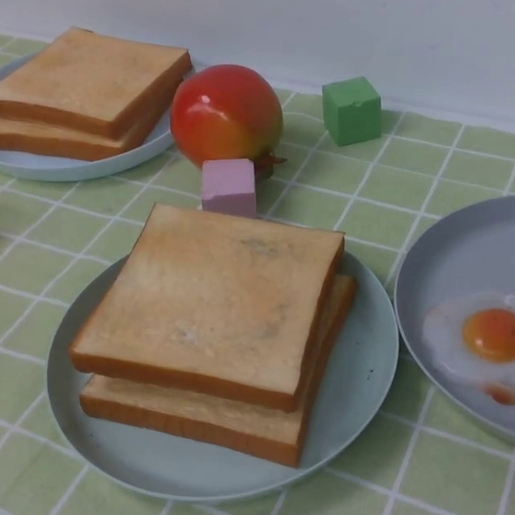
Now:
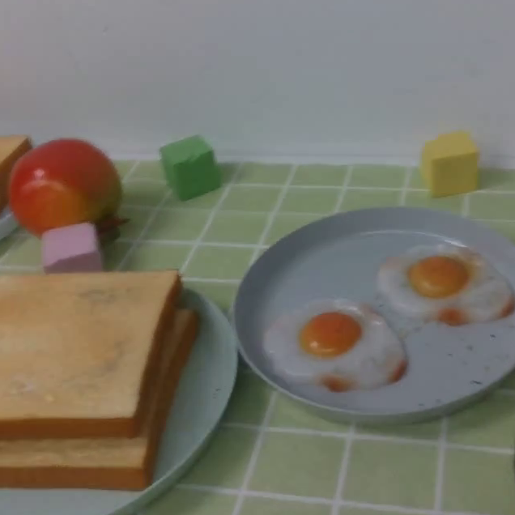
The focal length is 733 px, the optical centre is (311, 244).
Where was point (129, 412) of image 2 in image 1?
[290, 388]
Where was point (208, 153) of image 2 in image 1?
[374, 100]
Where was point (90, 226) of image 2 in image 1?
[249, 163]
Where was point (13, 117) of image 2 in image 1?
[176, 23]
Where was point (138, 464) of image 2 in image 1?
[292, 441]
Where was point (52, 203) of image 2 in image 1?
[214, 133]
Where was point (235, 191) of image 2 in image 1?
[396, 144]
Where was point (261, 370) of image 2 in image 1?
[420, 360]
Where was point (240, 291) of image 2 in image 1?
[404, 265]
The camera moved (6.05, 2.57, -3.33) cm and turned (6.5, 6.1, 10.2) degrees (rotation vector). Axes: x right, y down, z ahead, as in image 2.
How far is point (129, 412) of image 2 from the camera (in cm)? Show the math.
Same point in image 1: (290, 388)
Lens distortion: small
Corrected for the turn = (290, 388) rotated by (-6.5, -6.1, -10.2) degrees = (244, 486)
Parallax in x = 244 − 129 = 115 px
Pixels from centre = 244 − 311 = -67 px
Depth = (focal length × move right − pixels from centre × move ahead) ÷ parallax = (733 × 6.05 − (-67) × (-3.33)) ÷ 115 = (4434.65 − 223.11) ÷ 115 = 4211.54 ÷ 115 = 36.6 cm
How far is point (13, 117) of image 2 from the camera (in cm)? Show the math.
Same point in image 1: (176, 23)
Lens distortion: small
Corrected for the turn = (176, 23) rotated by (-6.5, -6.1, -10.2) degrees = (68, 140)
Parallax in x = 68 − 13 = 55 px
Pixels from centre = 68 − 311 = -243 px
Depth = (focal length × move right − pixels from centre × move ahead) ÷ parallax = (733 × 6.05 − (-243) × (-3.33)) ÷ 55 = (4434.65 − 809.19) ÷ 55 = 3625.46 ÷ 55 = 65.9 cm
